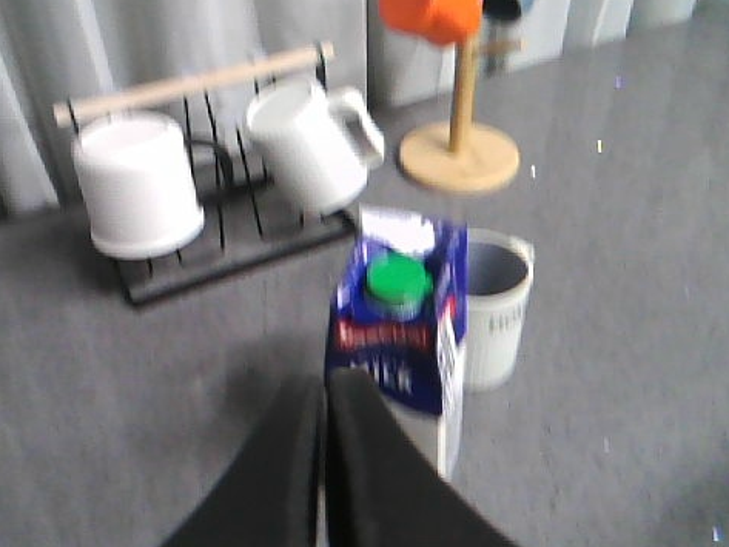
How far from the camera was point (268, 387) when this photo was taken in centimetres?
59.4

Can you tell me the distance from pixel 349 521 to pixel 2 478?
1.745ft

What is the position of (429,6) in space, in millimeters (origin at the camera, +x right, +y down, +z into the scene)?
(58, -238, 667)

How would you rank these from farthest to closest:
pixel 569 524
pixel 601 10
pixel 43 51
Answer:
pixel 601 10
pixel 43 51
pixel 569 524

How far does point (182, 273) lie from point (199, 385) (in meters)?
0.131

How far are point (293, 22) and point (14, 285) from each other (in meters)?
0.382

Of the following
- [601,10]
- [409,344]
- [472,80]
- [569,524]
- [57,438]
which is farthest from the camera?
[601,10]

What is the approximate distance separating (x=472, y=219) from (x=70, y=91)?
0.420 m

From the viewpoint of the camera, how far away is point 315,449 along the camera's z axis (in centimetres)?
9.6

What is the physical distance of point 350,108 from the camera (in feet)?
2.094

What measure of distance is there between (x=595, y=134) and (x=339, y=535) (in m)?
0.829

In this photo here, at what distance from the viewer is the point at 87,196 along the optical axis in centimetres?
58.8

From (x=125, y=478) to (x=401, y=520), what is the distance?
0.505 m

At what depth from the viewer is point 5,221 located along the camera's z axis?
76.3cm

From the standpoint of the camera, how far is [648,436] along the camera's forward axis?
0.559m

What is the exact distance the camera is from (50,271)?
0.701m

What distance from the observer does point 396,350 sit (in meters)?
0.408

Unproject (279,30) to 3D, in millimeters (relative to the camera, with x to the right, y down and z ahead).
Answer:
(-90, -260, 792)

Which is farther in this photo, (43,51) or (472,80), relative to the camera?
(472,80)

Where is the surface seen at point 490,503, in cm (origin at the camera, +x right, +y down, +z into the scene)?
(8.5, 15.4, 52.6)

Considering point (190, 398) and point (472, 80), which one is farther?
point (472, 80)

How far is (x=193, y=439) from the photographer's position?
0.560m

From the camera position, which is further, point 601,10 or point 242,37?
point 601,10
